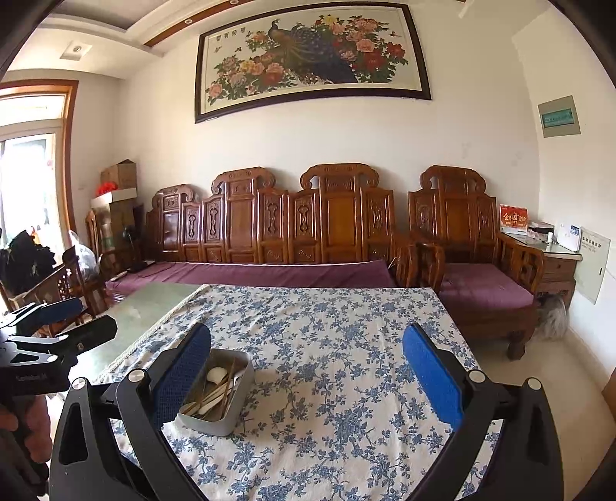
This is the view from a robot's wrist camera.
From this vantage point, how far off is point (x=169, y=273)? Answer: Depth: 153.2 cm.
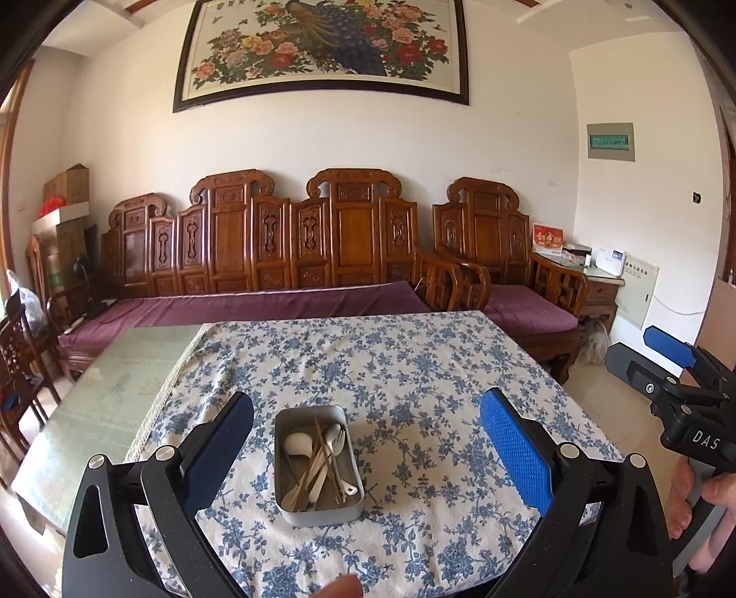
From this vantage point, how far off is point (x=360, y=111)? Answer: Depth: 130.4 cm.
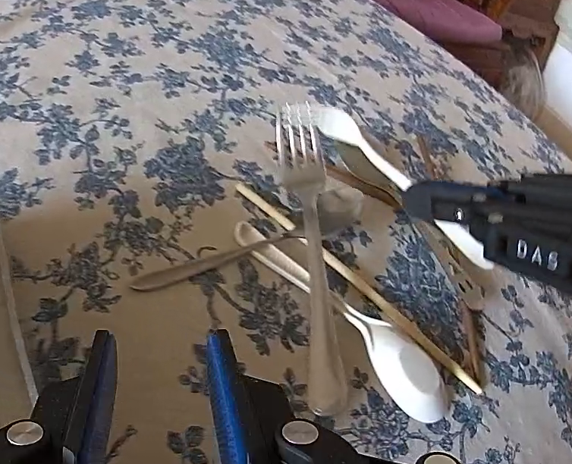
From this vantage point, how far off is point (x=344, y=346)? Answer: Depth: 23.9 cm.
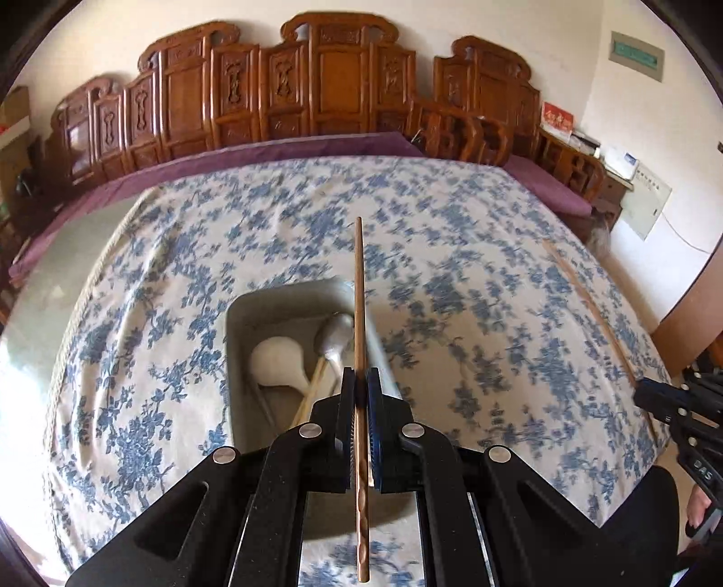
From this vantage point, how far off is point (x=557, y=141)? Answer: Depth: 102.3 cm.
